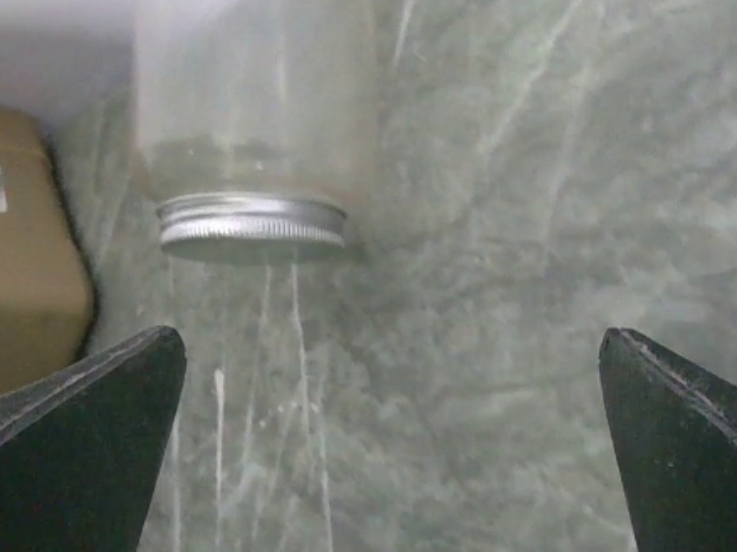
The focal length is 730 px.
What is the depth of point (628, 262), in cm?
16.5
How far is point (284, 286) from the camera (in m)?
0.266
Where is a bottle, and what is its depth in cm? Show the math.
Position in the image: (256, 49)
Endpoints: (136, 59), (375, 59)
Size in pixels = 375 − 136 = 239 px
True size ≈ 7.1 cm
Distance from the camera = focal length × true size / size in pixels = 730 × 7.1 / 239 = 21.7 cm
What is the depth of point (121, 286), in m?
0.376
